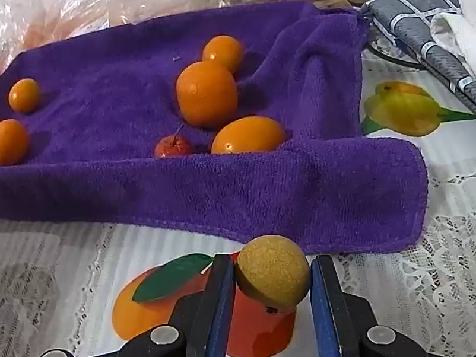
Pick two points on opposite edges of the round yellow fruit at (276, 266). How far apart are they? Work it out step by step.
Real size ≈ 2.2 cm
Edge pixels: (258, 300), (291, 240)
Apparent size = √((291 - 258)² + (300 - 240)²) = 68 px
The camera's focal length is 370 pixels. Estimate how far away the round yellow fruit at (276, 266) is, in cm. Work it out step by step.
Depth = focal length × real size / apparent size = 370 × 2.2 / 68 = 12.0 cm
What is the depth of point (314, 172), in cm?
14.9
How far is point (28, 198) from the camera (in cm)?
18.1
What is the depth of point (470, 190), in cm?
17.0
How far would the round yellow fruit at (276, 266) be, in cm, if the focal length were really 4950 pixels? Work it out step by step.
Depth = focal length × real size / apparent size = 4950 × 2.2 / 68 = 160.1 cm
